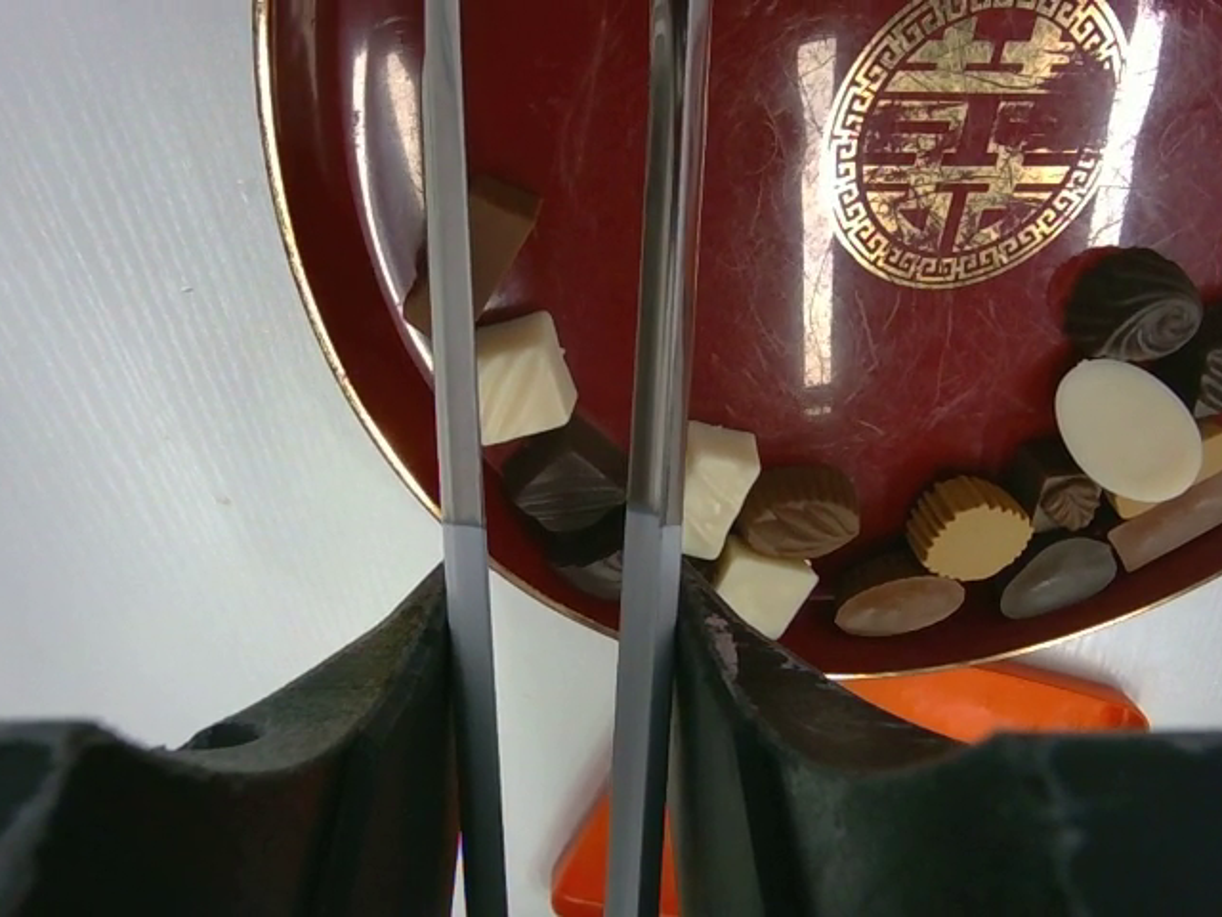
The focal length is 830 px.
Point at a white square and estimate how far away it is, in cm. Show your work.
Location: (526, 383)
Edge pixels: (504, 322), (533, 431)
Size in pixels = sqrt((533 - 504)**2 + (431 - 322)**2) = 113 px
Real size ~ 2.7 cm
Depth = focal length * real size / size in pixels = 830 * 2.7 / 113 = 19.8 cm
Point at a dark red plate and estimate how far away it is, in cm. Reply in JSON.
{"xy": [953, 142], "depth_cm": 18.5}
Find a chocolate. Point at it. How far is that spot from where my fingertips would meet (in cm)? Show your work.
Where the fingertips would meet: at (565, 564), depth ~ 14.9 cm
Chocolate: at (1133, 310), depth ~ 19.6 cm
Forward = object depth - fingertip depth = 19.6 - 14.9 = 4.7 cm
Right of the fingertips ~ 13.6 cm
Down from the fingertips ~ -5.5 cm
Straight-line distance = sqrt(forward**2 + right**2 + down**2) = sqrt(4.7**2 + 13.6**2 + (-5.5)**2) = 15.4 cm
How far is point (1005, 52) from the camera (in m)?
0.175
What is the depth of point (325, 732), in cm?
7.1
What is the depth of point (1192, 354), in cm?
20.7
